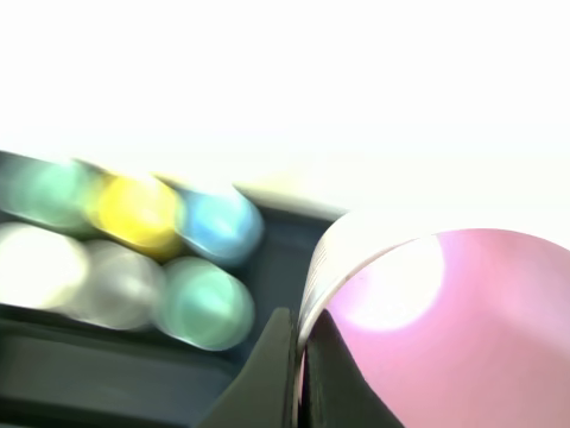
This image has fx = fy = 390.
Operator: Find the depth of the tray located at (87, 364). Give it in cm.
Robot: Maybe 39cm.
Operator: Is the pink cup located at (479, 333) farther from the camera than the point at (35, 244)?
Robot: no
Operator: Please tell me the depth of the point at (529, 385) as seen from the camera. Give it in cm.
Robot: Looks like 11cm.
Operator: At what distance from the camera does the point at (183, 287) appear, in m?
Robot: I'd estimate 0.36m.
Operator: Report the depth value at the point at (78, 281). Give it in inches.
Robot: Roughly 14in.
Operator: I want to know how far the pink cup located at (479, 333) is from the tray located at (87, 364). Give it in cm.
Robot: approx 39cm
